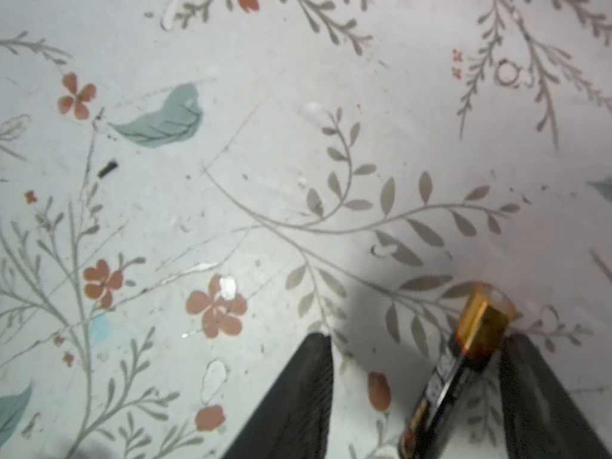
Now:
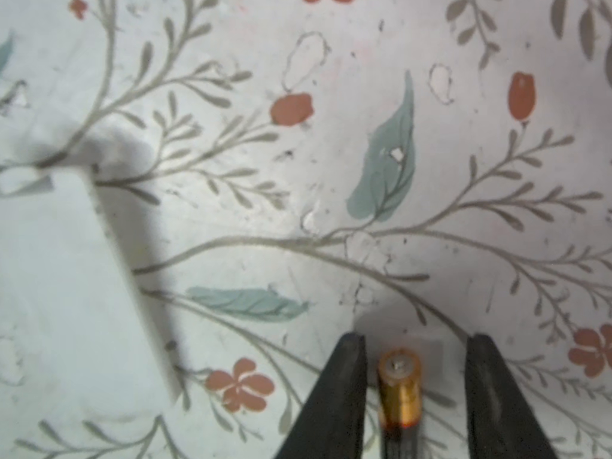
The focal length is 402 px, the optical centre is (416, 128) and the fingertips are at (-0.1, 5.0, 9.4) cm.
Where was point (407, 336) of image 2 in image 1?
out of view
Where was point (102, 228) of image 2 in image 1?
out of view
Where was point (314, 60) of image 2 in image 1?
[220, 379]
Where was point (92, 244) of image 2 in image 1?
out of view
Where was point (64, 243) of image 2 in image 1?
out of view
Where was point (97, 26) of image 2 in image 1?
[80, 370]
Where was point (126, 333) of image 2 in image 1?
out of view
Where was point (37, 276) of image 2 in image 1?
out of view
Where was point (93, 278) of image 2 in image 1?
out of view
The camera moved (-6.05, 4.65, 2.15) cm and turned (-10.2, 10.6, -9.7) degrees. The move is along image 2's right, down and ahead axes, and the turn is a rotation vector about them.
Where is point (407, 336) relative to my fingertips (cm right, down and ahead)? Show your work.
Same point in image 1: out of view, so can't triangulate
Estimated depth ≈ 9.7 cm
Right of the camera ≈ -0.2 cm
Down from the camera ≈ 4.7 cm
Offset = (right, down, depth) - fingertips = (-0.2, 4.7, 9.7) - (-0.1, 5.0, 9.4) = (-0.1, -0.3, 0.3) cm
Between the fingers? yes
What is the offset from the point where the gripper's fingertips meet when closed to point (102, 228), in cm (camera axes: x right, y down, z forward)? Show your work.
Same point in image 1: out of view, so can't triangulate
Estimated depth ≈ 8.1 cm
Right of the camera = (x - centre x) * depth / focal length = (102 - 416) * 8.1 / 402 = -6.3 cm
Down from the camera = (y - centre y) * depth / focal length = (228 - 128) * 8.1 / 402 = 2.0 cm
Offset = (right, down, depth) - fingertips = (-6.3, 2.0, 8.1) - (-0.1, 5.0, 9.4) = (-6.2, -3.0, -1.3) cm
Between the fingers? no
